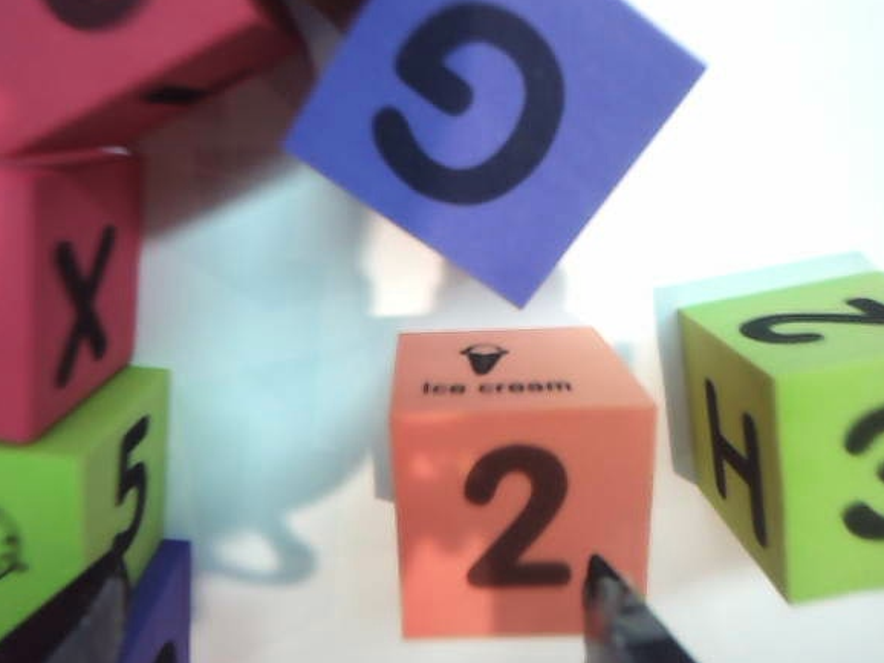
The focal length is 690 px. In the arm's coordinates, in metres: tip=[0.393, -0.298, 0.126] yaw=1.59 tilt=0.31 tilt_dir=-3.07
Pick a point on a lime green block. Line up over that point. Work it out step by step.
Lime green block: pixel (791, 369)
Where the gripper would land: (376, 463)
Error right in the picture ≈ 0.075 m
Error up in the picture ≈ 0.021 m
Picture right, in the arm's axes = (cos(yaw), sin(yaw)) = (cos(1.59), sin(1.59)) = (-0.019, 1.000)
Picture up, in the arm's axes = (-sin(yaw), cos(yaw)) = (-1.000, -0.019)
Move = error right × picture right + error up × picture up = 0.075 × (-0.019, 1.000) + 0.021 × (-1.000, -0.019) = (-0.022, 0.075) m
New position = tip + move = (0.393, -0.298) + (-0.022, 0.075) = (0.371, -0.223) m
Length of the move = √((-0.022)² + 0.075²) = 0.078 m
Already lined up (within 0.02 m)? 0.078 ≥ 0.02, so no
